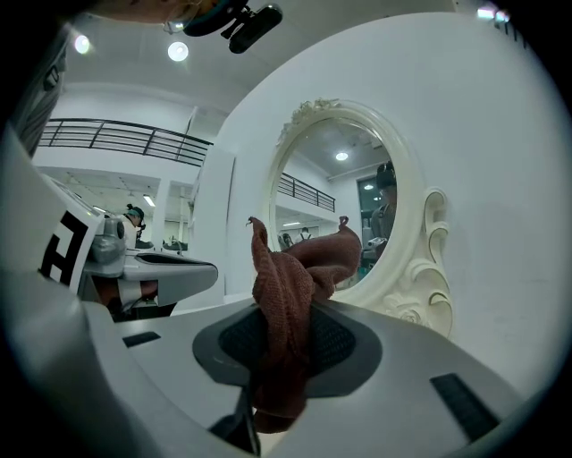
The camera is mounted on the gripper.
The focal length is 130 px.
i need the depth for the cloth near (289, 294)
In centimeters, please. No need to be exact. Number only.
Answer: 9
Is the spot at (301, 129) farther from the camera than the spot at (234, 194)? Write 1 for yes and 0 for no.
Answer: 0
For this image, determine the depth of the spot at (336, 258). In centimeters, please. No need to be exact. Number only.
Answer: 12
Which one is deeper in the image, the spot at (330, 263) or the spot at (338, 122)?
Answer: spot at (338, 122)
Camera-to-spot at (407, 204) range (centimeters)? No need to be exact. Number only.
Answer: 20
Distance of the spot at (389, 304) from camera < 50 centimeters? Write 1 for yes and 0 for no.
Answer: 1
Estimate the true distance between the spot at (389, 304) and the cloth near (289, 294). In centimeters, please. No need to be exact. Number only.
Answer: 24
